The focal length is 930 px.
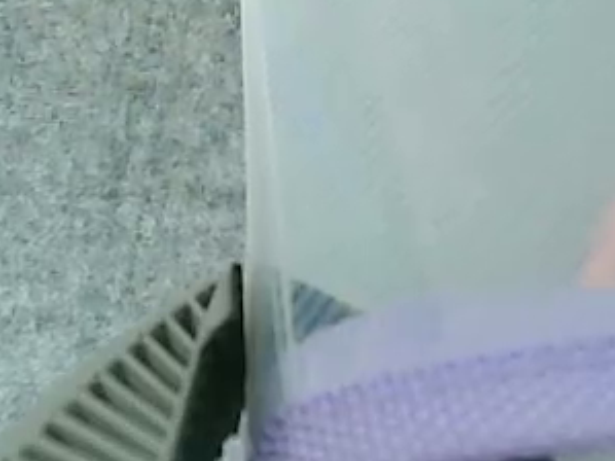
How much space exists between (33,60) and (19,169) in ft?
0.097

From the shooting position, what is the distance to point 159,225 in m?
0.255

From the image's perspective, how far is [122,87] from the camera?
248 mm

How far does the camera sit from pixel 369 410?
88mm

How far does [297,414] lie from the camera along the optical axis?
92mm

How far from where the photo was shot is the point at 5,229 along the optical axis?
0.833ft

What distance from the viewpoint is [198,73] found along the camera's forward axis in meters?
0.247

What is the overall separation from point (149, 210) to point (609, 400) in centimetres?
18.7

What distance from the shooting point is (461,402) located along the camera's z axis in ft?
0.280

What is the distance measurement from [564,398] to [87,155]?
0.624 feet

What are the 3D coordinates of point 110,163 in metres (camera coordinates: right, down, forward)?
(-0.053, -0.018, 0.251)

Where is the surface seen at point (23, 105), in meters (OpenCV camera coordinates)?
(-0.076, -0.033, 0.248)

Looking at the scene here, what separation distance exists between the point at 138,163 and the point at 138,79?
2.3cm

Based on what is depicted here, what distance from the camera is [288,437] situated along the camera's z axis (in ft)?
0.304

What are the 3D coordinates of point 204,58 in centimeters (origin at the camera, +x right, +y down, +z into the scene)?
(-2.8, -4.6, 24.7)

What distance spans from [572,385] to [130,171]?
0.186 metres

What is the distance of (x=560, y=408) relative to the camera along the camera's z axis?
0.082 m

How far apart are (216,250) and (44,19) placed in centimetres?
7.7
